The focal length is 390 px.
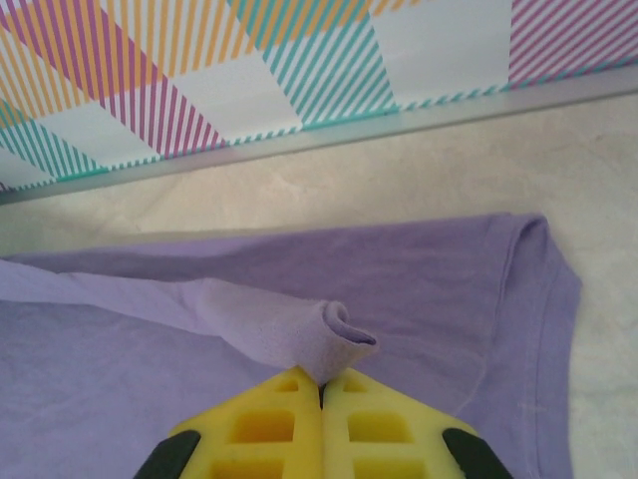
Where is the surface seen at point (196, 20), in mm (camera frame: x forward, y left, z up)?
(275, 83, 156)

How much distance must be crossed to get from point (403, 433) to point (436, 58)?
11.31 inches

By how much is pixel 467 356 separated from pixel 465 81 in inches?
8.26

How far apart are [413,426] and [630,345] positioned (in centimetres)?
21.0

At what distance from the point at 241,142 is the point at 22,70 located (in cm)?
19.3

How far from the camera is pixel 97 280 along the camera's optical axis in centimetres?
33.6

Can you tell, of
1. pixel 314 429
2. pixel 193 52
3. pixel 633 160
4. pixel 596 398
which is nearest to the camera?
pixel 314 429

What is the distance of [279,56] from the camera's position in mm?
298

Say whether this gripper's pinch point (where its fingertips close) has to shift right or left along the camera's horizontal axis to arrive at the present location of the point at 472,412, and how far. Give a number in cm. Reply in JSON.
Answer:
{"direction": "right", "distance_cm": 8.9}

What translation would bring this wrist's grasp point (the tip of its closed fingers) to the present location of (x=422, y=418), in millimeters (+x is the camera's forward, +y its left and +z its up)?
(-26, -17, 5)

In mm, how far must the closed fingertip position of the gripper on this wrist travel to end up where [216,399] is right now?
218

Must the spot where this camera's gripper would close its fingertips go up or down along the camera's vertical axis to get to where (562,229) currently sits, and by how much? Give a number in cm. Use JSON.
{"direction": "up", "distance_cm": 4.2}

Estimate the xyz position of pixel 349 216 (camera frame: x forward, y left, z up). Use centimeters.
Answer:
(30.2, -2.7, 1.9)

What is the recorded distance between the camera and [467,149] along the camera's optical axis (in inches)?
11.23

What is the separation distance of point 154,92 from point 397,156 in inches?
8.62

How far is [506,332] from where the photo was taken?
9.14 inches

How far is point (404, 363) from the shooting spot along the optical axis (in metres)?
0.247

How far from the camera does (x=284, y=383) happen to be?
0.268 feet

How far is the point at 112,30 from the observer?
287mm

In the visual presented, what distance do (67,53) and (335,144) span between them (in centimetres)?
22.8

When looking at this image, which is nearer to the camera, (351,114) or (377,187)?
(377,187)

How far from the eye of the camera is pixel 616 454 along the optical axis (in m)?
0.195

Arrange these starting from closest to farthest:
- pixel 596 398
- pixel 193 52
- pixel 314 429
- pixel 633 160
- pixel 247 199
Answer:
pixel 314 429
pixel 596 398
pixel 633 160
pixel 193 52
pixel 247 199

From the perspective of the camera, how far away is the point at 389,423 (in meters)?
0.072

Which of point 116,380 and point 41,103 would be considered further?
point 41,103

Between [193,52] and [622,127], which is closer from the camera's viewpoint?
[622,127]

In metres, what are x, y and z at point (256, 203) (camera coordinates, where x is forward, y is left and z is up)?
(0.343, 0.050, 0.033)
